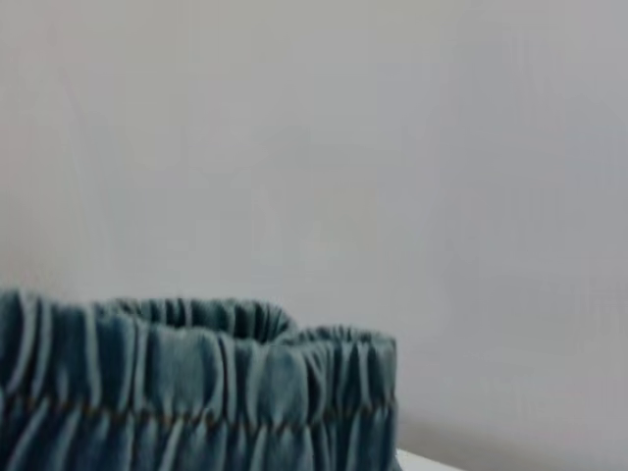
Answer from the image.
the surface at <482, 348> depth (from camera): 38.2 cm.
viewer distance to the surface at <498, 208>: 33.8 cm.
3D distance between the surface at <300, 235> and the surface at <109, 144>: 22.8 cm.
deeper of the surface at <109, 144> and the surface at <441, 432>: The surface at <109, 144>.
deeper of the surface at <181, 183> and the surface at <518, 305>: The surface at <181, 183>.
